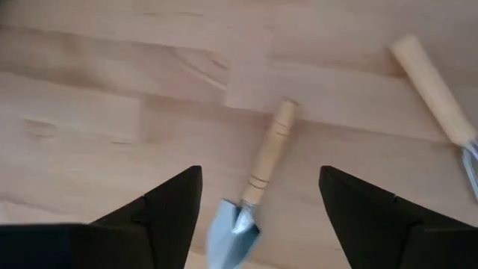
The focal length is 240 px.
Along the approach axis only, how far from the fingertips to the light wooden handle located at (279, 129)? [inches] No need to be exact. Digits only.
4
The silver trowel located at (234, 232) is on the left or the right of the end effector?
left
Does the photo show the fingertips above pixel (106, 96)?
no
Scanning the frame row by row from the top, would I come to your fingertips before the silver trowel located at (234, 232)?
yes
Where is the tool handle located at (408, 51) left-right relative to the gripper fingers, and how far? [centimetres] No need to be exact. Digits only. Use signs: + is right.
+11
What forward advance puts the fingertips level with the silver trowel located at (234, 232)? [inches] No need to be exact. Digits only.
3
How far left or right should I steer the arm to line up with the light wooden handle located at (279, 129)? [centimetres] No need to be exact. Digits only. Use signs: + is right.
+2
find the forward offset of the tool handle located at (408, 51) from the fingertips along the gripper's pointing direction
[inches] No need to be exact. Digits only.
4
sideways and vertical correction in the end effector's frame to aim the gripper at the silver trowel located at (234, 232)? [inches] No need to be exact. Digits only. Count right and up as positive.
-1, -4
